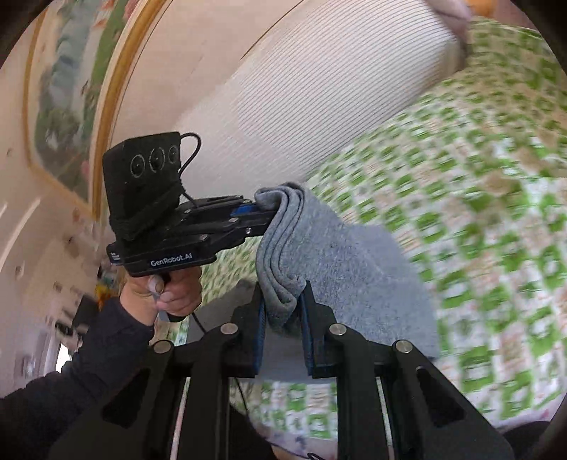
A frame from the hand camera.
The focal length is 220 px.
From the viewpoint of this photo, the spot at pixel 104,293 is 79 inches away.
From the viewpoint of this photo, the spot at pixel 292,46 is 16 inches away.
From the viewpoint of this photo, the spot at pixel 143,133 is 29 inches away.
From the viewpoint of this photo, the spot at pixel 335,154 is 20 inches away.
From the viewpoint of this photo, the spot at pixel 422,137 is 12 inches away.
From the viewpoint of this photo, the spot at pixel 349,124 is 20 inches away.
